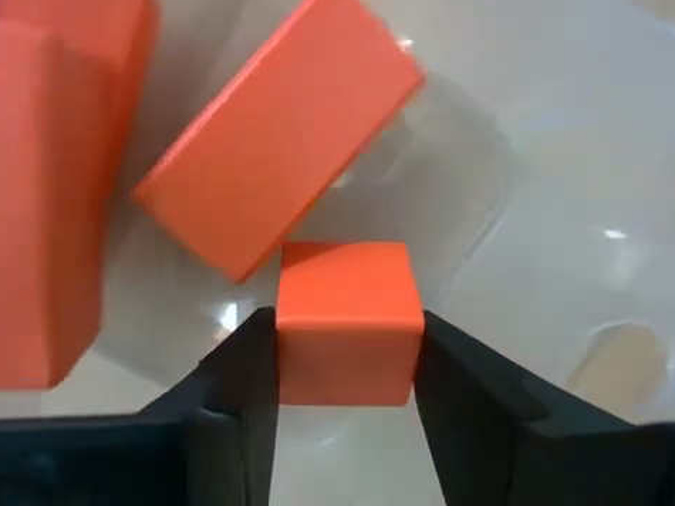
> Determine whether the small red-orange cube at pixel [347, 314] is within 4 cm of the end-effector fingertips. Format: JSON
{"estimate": true}
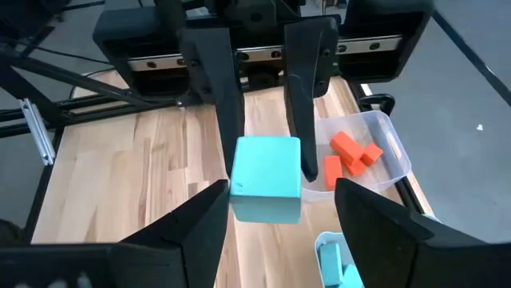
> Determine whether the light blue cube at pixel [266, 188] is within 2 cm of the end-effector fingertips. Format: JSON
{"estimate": true}
